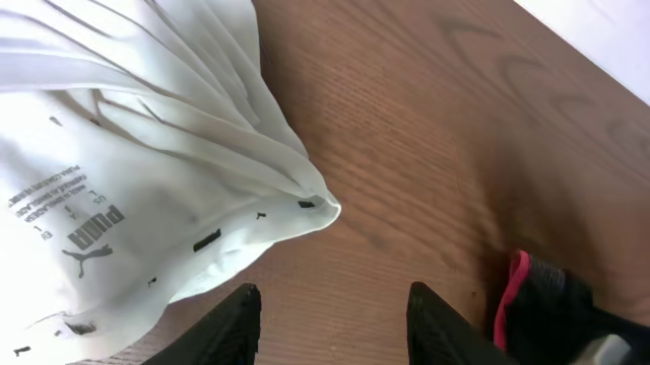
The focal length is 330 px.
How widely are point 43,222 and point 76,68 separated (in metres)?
0.048

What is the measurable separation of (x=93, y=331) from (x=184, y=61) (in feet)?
0.342

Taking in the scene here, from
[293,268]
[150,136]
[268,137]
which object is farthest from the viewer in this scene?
[293,268]

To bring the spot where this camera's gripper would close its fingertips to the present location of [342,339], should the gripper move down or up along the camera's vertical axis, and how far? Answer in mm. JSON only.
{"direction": "down", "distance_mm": 88}

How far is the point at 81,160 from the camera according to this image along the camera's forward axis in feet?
0.351

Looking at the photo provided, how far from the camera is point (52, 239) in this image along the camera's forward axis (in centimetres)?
9.9

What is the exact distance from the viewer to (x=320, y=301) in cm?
25.1

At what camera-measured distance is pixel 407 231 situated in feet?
0.970

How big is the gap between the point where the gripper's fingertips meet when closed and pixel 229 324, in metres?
0.034

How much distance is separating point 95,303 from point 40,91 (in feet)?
0.224

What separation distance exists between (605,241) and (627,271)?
0.198ft

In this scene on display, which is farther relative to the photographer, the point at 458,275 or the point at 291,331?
the point at 458,275

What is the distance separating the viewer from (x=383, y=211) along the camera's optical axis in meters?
0.288

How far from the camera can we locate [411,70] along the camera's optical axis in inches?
12.84

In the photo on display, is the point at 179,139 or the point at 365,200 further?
the point at 365,200

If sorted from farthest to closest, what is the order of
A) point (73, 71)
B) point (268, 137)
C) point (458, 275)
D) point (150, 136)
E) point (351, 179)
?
point (458, 275), point (351, 179), point (268, 137), point (150, 136), point (73, 71)

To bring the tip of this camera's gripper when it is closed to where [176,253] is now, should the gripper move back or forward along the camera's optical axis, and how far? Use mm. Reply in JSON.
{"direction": "forward", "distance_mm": 36}

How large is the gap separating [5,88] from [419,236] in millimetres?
283

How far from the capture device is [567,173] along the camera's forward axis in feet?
1.371

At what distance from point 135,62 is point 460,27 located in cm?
35.8

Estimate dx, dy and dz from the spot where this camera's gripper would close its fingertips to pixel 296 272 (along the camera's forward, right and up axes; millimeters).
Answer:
(151, -23, -33)

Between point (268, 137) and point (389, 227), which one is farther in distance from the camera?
point (389, 227)

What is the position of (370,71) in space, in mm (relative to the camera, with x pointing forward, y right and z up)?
(304, 39, 103)

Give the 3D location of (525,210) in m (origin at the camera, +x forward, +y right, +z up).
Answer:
(0.372, 0.225, -0.031)

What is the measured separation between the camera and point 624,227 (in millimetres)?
460

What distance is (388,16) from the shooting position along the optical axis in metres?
0.323

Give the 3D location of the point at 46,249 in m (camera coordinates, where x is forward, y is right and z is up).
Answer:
(0.099, -0.085, -0.020)
